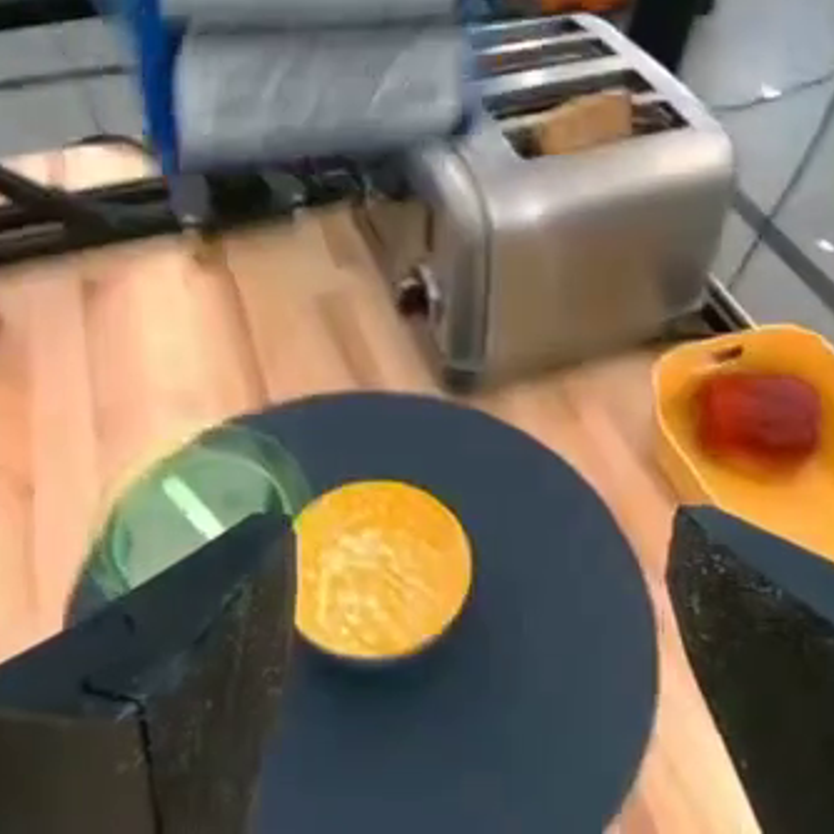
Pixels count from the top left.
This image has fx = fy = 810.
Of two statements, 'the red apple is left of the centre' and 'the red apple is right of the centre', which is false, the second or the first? the first
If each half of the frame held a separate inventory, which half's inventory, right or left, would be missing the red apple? left
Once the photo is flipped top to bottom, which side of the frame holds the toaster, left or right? right
